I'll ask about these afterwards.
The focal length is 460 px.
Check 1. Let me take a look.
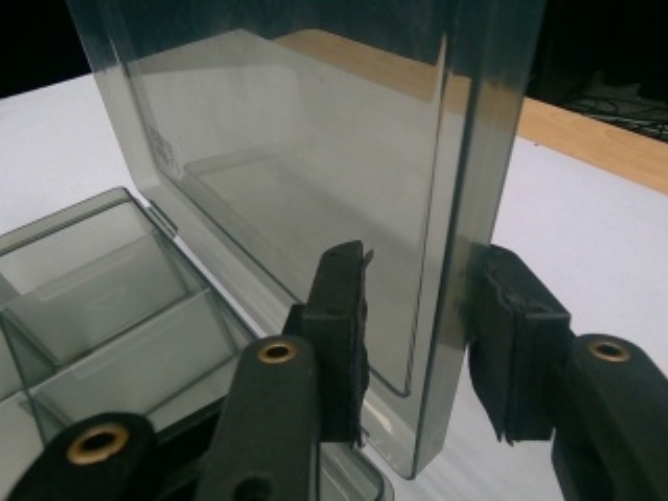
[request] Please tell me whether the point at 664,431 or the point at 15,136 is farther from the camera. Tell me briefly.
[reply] The more distant is the point at 15,136.
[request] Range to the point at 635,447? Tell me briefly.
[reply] Close to 48 mm.
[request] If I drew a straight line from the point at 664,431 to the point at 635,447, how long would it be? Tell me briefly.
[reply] ~5 mm
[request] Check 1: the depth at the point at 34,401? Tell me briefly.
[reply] Its depth is about 148 mm.
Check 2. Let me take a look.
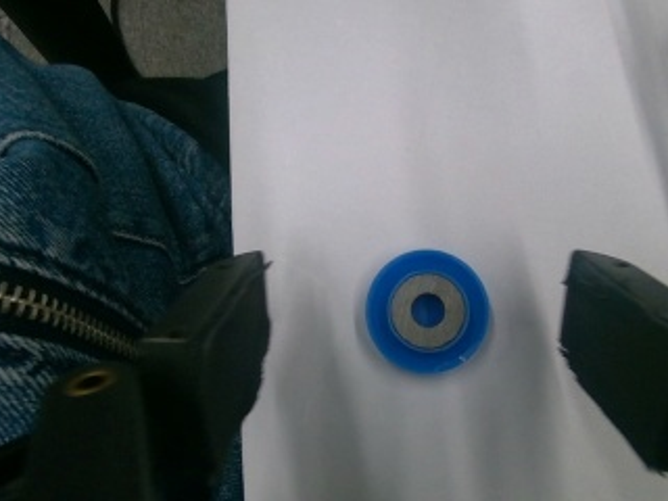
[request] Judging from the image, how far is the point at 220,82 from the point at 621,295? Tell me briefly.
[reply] roughly 252 mm
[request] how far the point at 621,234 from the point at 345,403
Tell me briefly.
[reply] Estimated: 81 mm.
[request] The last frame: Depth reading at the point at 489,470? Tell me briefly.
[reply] Its depth is about 103 mm.
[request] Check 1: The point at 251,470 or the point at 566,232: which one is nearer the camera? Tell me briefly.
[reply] Pretty sure it's the point at 251,470.
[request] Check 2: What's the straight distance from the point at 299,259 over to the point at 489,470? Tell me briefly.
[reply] They're about 69 mm apart.
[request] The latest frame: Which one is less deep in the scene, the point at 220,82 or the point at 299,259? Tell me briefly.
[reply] The point at 299,259.
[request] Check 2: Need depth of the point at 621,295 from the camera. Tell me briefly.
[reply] Roughly 69 mm.
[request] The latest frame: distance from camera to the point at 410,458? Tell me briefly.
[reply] Roughly 106 mm.
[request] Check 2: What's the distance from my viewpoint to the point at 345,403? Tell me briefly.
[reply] 111 mm.
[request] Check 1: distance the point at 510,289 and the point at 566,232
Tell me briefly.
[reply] Somewhere around 188 mm.
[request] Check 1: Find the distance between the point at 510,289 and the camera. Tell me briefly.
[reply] That's 77 mm.
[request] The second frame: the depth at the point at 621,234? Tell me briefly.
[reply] About 109 mm.
